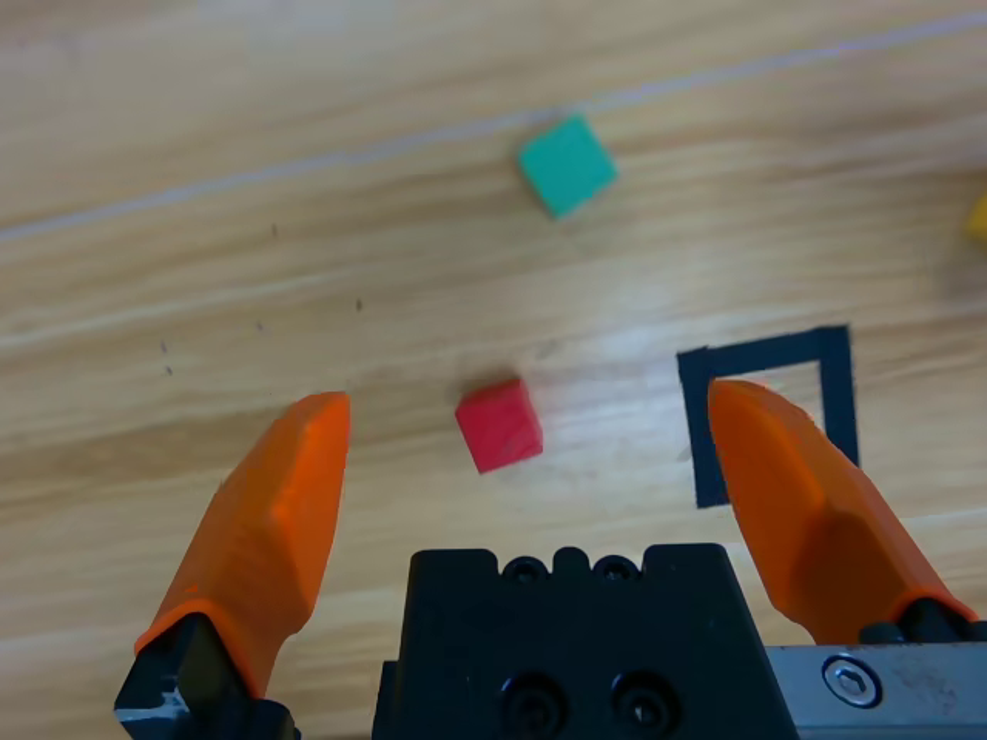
Operator: If the photo were rotated 90 degrees clockwise, would the yellow cube at x=978, y=222 appear above or below the green cube at x=566, y=165?
Robot: below
Operator: If the picture were rotated 90 degrees clockwise, would the yellow cube at x=978, y=222 appear above or below the red cube at x=498, y=420?
Robot: below
